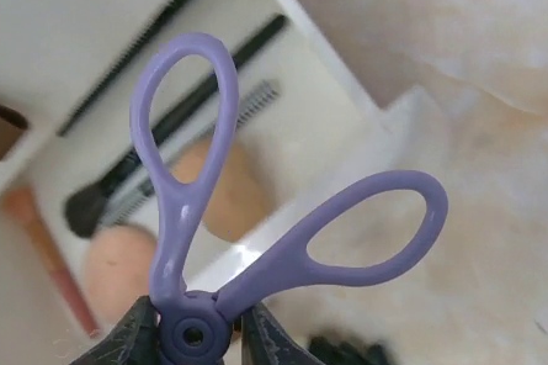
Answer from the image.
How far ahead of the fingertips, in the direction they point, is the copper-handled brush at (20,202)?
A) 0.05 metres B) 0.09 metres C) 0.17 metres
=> C
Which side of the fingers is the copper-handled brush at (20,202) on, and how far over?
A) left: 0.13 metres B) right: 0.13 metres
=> A
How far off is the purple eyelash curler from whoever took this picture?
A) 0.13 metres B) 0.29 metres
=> A
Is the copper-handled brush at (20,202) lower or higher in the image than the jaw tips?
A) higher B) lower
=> A
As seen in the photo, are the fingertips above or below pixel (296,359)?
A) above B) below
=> A
